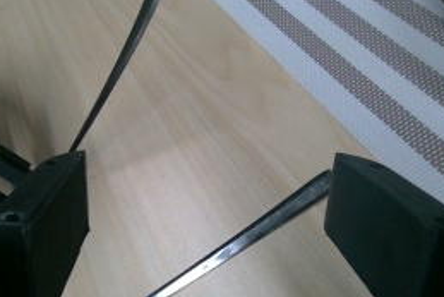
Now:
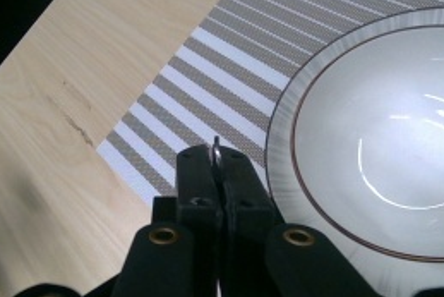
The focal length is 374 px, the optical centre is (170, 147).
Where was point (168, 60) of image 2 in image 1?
out of view
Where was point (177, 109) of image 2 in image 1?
out of view
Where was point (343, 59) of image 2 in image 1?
out of view
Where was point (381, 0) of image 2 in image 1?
out of view
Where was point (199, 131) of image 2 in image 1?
out of view
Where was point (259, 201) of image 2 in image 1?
on the gripper
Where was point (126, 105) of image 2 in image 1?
out of view
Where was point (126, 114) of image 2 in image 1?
out of view
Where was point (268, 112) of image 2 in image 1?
out of view
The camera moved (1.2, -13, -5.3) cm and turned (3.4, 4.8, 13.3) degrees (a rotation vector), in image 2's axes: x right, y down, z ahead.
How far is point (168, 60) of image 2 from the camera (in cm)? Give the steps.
In image 1: out of view, so can't triangulate
Depth: about 35.1 cm
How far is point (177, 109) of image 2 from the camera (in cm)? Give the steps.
In image 1: out of view, so can't triangulate
Depth: about 32.8 cm
